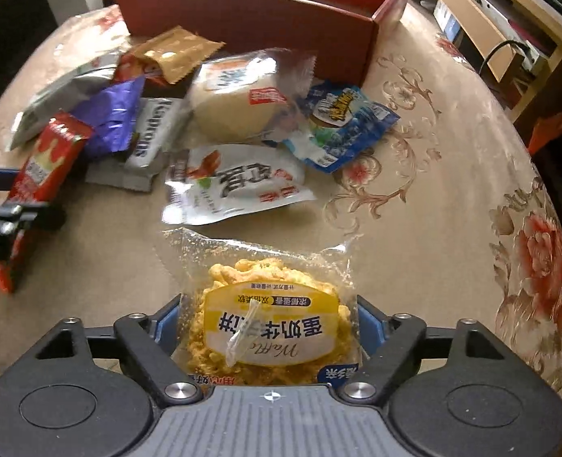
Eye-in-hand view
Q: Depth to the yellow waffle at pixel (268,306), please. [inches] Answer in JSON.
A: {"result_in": 3.9}
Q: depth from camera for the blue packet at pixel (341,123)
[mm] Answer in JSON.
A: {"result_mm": 204}
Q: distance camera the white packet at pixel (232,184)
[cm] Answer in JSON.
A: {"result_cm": 17.7}
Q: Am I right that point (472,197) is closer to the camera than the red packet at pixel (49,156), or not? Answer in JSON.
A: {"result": false}
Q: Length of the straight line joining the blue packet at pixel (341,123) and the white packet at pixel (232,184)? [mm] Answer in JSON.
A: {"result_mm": 91}
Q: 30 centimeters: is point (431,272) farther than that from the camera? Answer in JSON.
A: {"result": false}
